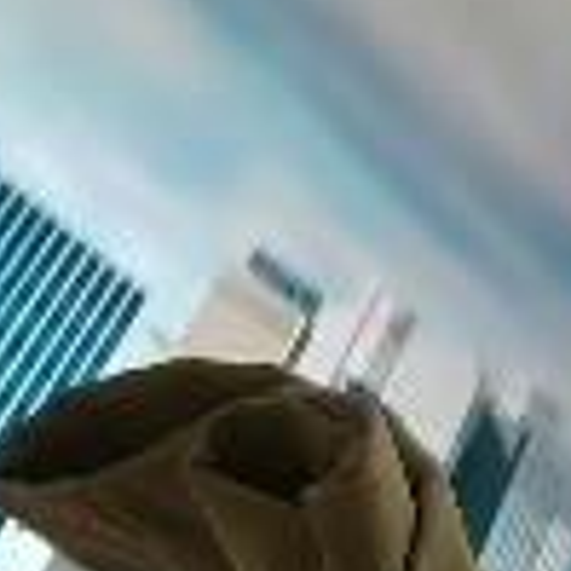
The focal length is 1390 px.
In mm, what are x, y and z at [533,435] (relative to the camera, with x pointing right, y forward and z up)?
(88, 490, -53)

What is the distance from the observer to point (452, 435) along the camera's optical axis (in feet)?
1.548

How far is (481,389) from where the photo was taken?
48.6 cm

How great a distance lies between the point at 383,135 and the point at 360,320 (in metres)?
0.074

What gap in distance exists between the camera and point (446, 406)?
1.559 ft

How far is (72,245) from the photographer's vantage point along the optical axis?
0.429m

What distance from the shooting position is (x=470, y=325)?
0.494 meters

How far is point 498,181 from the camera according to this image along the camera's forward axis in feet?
1.720

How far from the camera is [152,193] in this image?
17.68 inches

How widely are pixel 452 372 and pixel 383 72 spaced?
114 mm

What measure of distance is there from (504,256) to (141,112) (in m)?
0.146

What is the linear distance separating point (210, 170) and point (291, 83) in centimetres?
5.1

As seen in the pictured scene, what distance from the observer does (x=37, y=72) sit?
444 mm

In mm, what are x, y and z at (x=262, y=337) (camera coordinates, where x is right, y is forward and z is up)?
(-7, 449, -17)

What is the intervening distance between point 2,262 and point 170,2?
117 millimetres

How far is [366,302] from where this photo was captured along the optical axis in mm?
475

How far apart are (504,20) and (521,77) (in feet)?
0.079

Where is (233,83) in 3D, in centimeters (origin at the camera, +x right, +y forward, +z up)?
(-1.7, 48.0, 6.8)
